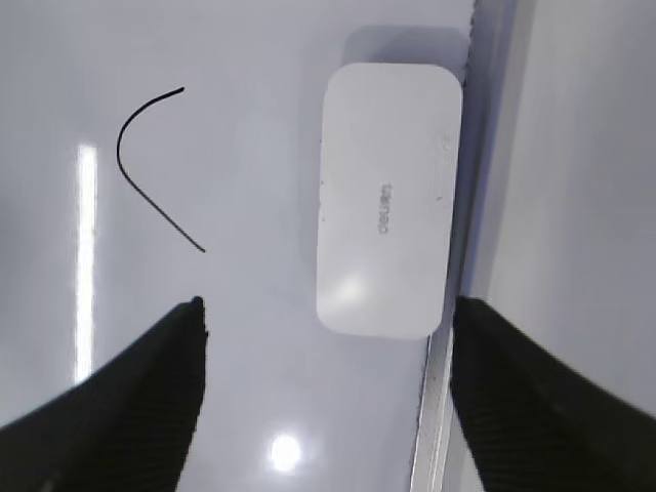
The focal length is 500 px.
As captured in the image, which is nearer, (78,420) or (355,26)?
(78,420)

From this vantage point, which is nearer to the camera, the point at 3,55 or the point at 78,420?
the point at 78,420

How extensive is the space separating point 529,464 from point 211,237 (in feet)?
0.722

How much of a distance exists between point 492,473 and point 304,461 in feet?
0.756

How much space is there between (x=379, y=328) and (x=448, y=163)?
0.084m

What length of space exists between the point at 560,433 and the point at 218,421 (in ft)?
0.870

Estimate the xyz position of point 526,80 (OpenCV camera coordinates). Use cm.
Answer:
(9.3, -6.9, 24.0)

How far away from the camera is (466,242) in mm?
261

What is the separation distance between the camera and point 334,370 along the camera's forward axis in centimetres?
28.5

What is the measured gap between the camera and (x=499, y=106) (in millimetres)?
243

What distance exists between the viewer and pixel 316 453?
29.8 centimetres

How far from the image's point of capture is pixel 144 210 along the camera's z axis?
0.908ft

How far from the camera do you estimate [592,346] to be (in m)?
0.268

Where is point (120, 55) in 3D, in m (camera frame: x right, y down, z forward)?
(-0.107, -0.087, 0.259)

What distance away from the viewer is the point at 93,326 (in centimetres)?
29.8

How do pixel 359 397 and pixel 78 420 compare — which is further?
pixel 359 397

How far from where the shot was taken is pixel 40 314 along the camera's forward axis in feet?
0.985

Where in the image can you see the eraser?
[387,199]
